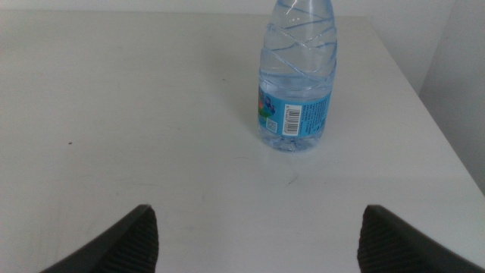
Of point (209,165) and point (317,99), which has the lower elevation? It's point (209,165).
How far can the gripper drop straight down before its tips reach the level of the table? The tips are 11.9 cm up.
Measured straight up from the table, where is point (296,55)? It's 10.0 cm up.
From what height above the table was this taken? It's 22.0 cm up.
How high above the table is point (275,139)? Its height is 1.6 cm.
